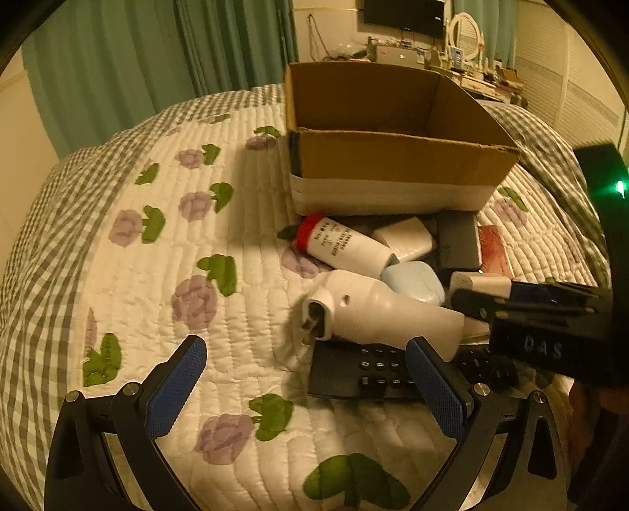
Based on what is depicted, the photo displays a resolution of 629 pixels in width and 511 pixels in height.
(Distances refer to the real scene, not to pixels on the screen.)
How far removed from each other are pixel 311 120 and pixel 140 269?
0.934 ft

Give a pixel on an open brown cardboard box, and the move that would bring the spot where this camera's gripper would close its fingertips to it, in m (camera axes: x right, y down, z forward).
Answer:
[393,157], offset (0.064, -0.116, 0.022)

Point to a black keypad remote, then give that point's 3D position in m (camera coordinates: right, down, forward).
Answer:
(365, 372), at (0.035, 0.059, 0.128)

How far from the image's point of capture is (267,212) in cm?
23.5

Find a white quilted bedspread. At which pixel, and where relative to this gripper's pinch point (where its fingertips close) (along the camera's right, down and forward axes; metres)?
(130, 286), offset (-0.141, -0.021, 0.027)

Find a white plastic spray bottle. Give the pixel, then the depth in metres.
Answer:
[377,310], 0.132 metres

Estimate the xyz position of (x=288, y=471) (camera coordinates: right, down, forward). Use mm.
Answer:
(-8, 93, 82)

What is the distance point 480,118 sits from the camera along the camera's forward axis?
0.588ft

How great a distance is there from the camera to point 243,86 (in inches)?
63.25

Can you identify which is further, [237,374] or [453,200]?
[453,200]

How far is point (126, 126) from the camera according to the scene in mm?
821

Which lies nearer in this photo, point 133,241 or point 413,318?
point 413,318

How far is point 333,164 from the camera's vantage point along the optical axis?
0.161 m

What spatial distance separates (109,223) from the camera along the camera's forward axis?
170 millimetres

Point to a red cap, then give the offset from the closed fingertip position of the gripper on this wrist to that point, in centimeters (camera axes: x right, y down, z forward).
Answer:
(308, 230), offset (0.3, -6.6, 6.4)

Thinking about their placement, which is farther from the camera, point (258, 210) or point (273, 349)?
point (258, 210)

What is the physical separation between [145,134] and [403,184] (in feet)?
1.534

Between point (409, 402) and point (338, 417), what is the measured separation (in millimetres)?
43

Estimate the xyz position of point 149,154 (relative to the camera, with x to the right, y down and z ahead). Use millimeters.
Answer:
(-221, -163, 262)

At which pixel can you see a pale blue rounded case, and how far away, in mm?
(413, 279), 170 mm

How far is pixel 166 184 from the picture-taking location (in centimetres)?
23.8

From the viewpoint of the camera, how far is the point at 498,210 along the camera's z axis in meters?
0.222

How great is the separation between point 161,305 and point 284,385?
0.112 meters
